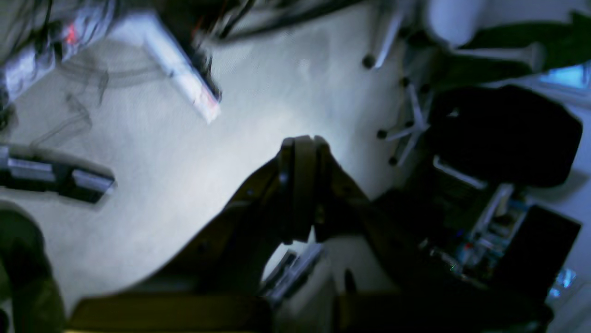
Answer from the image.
The 3D distance between the surface at <62, 281> and the surface at <33, 200> comes to 27.8cm.
The photo places the surface at <21, 201> at a depth of 59.4cm.
Between the surface at <33, 200> and the surface at <62, 281>, the one that comes first in depth is the surface at <33, 200>.
The scene depth at the surface at <98, 224> is 72.2cm.
The surface at <305, 162> and the surface at <21, 201> sit about 84.6cm from each other.
